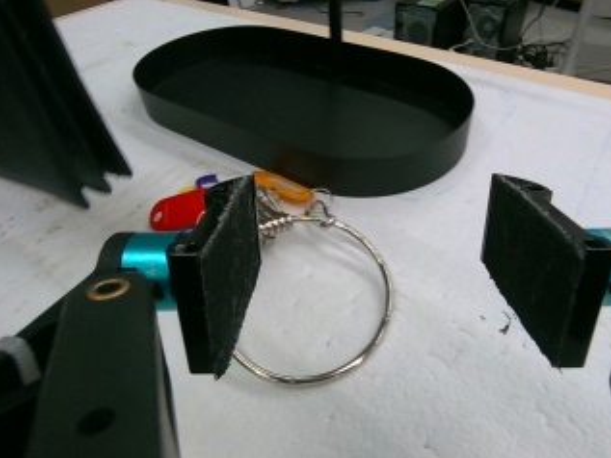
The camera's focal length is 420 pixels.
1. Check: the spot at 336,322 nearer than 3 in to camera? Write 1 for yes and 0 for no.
0
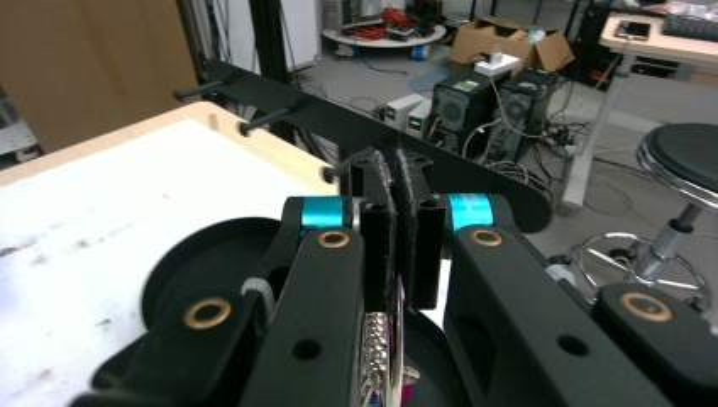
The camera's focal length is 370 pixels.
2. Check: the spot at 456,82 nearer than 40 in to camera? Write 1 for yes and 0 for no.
0
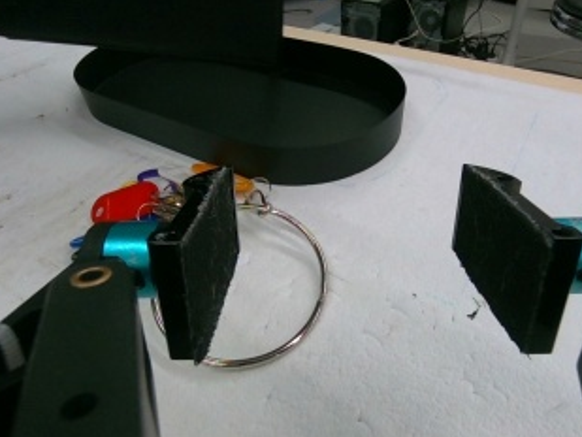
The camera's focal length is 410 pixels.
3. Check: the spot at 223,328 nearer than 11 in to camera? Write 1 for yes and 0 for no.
1
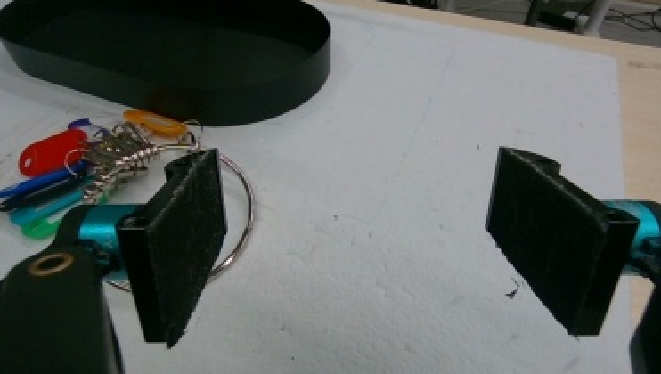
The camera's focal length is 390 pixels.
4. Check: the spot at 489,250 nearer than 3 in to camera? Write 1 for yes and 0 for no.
0
